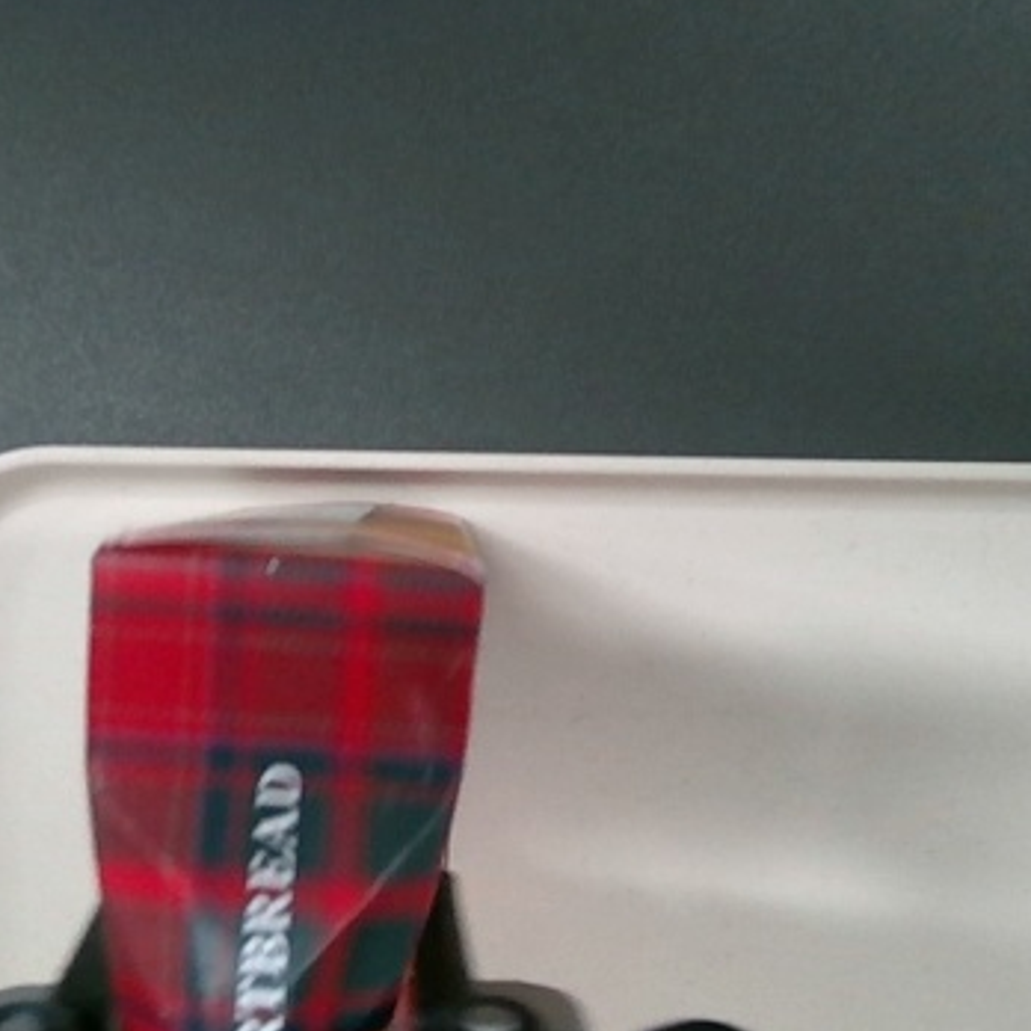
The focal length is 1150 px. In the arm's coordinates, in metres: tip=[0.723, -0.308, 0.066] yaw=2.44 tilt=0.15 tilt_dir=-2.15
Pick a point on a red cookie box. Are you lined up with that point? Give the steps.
Red cookie box: at (282, 833)
Where the gripper would land: (269, 916)
Gap right in the picture ≈ 0.006 m
Gap up in the picture ≈ 0.024 m
Picture right, in the arm's axes = (cos(yaw), sin(yaw)) = (cos(2.44), sin(2.44)) = (-0.764, 0.645)
Picture up, in the arm's axes = (-sin(yaw), cos(yaw)) = (-0.645, -0.764)
Move = gap right · picture right + gap up · picture up = 0.006 · (-0.764, 0.645) + 0.024 · (-0.645, -0.764) = (-0.020, -0.014) m
Target = tip + move = (0.723, -0.308) + (-0.020, -0.014) = (0.703, -0.322) m
Distance to move = √((-0.020)² + (-0.014)²) = 0.024 m
Lined up (within 0.02 m)? 0.024 ≥ 0.02, so no
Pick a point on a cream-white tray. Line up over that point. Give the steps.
Cream-white tray: at (822, 771)
Where the gripper would land: (269, 916)
Gap right in the picture ≈ 0.101 m
Gap up in the picture ≈ 0.007 m
Picture right, in the arm's axes = (cos(yaw), sin(yaw)) = (cos(2.44), sin(2.44)) = (-0.764, 0.645)
Picture up, in the arm's axes = (-sin(yaw), cos(yaw)) = (-0.645, -0.764)
Move = gap right · picture right + gap up · picture up = 0.101 · (-0.764, 0.645) + 0.007 · (-0.645, -0.764) = (-0.082, 0.060) m
Target = tip + move = (0.723, -0.308) + (-0.082, 0.060) = (0.641, -0.248) m
Distance to move = √((-0.082)² + 0.060²) = 0.102 m
Lined up already (within 0.02 m)? 0.102 ≥ 0.02, so no
